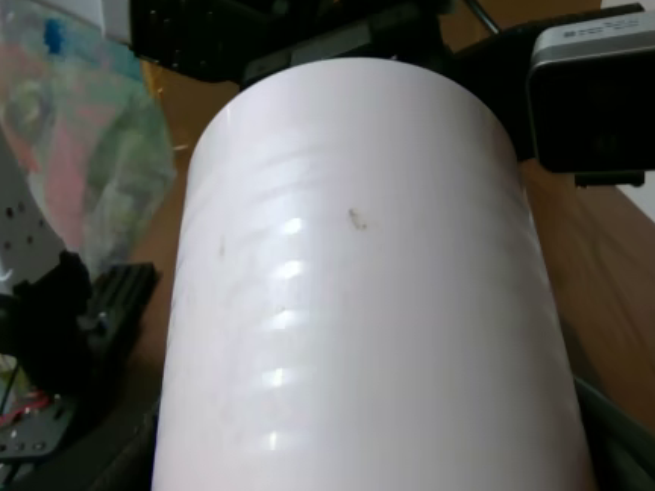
Prompt: What's the z-distance of pixel (78, 241) from the camera?
Response: Pixel (78, 241) sits about 109.1 centimeters away.

Prompt: What's the z-distance of pixel (119, 305) from the camera?
Response: Pixel (119, 305) sits about 62.3 centimeters away.

Prompt: What's the z-distance of pixel (267, 255) from the camera?
Response: Pixel (267, 255) sits about 8.0 centimeters away.

Prompt: What's the z-distance of pixel (417, 179) from the camera?
Response: Pixel (417, 179) sits about 8.5 centimeters away.

Prompt: What's the z-distance of pixel (35, 252) from the camera?
Response: Pixel (35, 252) sits about 44.0 centimeters away.

Prompt: What's the z-distance of pixel (390, 279) from the camera?
Response: Pixel (390, 279) sits about 7.5 centimeters away.

